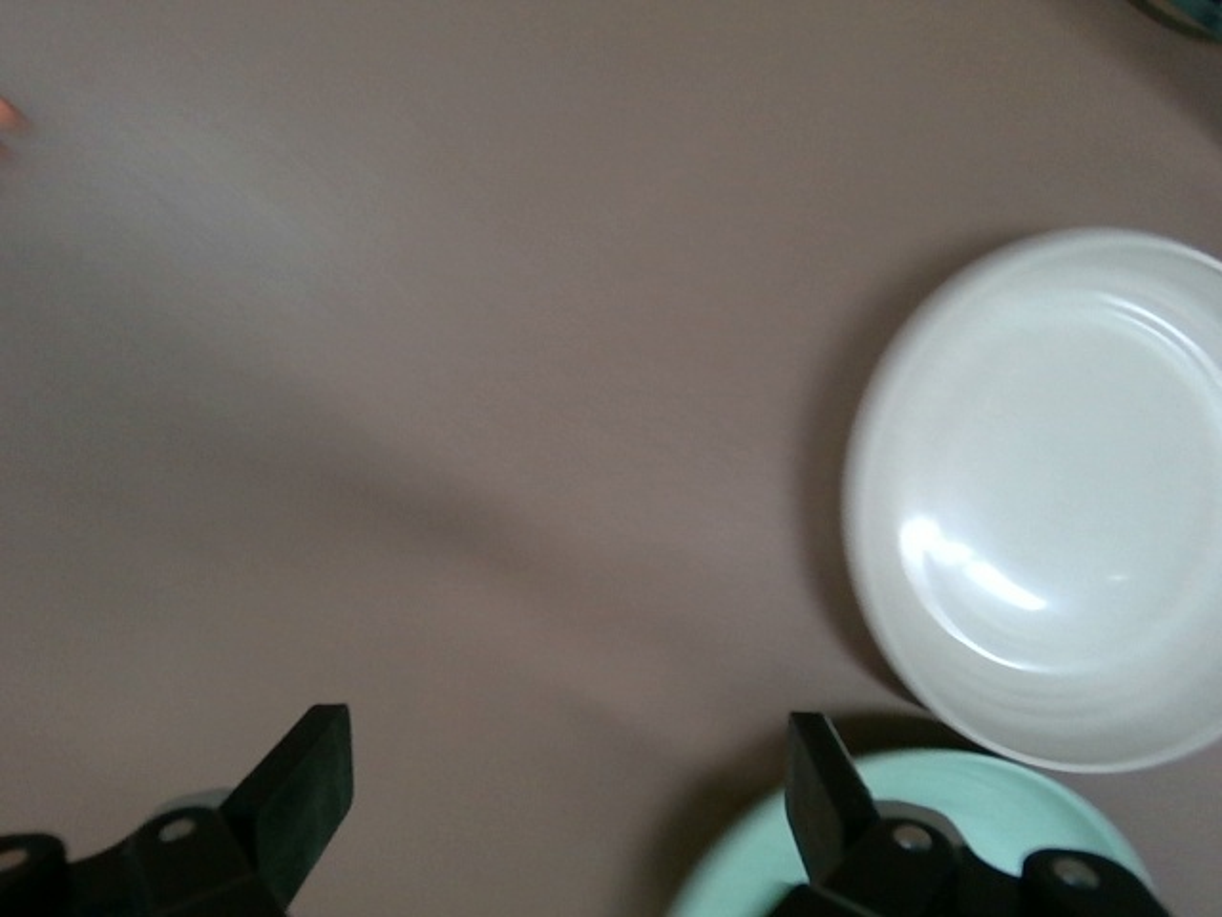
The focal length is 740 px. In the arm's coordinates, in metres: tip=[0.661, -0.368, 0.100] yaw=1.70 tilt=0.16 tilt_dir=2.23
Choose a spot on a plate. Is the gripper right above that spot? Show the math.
Plate: at (1033, 476)
Where the gripper would land: (549, 637)
Offset right in the picture ≈ 0.186 m
Offset up in the picture ≈ 0.055 m
Picture right, in the arm's axes = (cos(yaw), sin(yaw)) = (cos(1.70), sin(1.70)) = (-0.129, 0.992)
Picture up, in the arm's axes = (-sin(yaw), cos(yaw)) = (-0.992, -0.129)
Move = offset right × picture right + offset up × picture up = 0.186 × (-0.129, 0.992) + 0.055 × (-0.992, -0.129) = (-0.079, 0.177) m
New position = tip + move = (0.661, -0.368) + (-0.079, 0.177) = (0.582, -0.191) m
Distance to move = √((-0.079)² + 0.177²) = 0.194 m
Lined up (within 0.02 m)? 0.194 ≥ 0.02, so no
